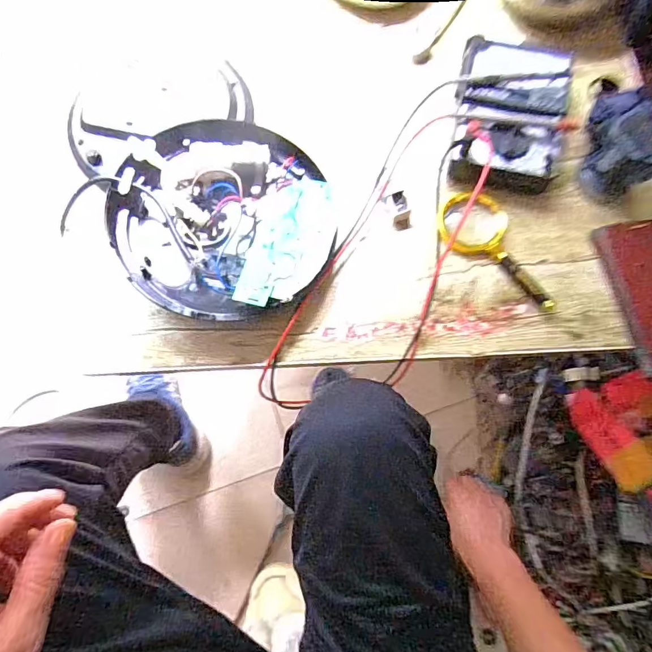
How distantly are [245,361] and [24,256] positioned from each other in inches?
35.22

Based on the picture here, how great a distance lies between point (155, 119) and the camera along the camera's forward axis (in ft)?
1.61

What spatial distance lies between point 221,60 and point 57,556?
20.95 inches

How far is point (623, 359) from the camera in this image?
0.66m

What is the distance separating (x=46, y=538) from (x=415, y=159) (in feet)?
1.48

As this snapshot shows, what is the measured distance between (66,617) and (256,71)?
0.60 metres

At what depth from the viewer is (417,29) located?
1.799 feet

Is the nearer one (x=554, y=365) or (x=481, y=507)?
(x=481, y=507)

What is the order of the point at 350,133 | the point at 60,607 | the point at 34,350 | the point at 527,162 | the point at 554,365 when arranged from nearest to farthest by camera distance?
the point at 60,607 → the point at 527,162 → the point at 350,133 → the point at 554,365 → the point at 34,350

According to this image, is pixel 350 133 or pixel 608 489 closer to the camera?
pixel 350 133

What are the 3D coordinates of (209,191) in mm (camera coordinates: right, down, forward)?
(-119, -137, 441)

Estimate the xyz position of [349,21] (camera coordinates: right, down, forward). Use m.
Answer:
(0.031, -0.406, 0.574)

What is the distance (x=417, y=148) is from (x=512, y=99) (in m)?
0.12

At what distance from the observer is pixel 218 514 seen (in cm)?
82.5

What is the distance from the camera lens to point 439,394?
88.9cm

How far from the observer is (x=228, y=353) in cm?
43.3

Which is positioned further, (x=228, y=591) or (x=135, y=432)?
(x=228, y=591)

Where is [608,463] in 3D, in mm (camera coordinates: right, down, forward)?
(433, 210, 660)

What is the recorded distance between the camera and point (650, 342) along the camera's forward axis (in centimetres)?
66.5

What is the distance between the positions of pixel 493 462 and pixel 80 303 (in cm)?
99.4

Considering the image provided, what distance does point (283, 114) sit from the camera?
0.51m

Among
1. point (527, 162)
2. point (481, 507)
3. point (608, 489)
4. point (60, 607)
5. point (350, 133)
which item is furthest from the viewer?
point (608, 489)

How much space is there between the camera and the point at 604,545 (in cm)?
69.0
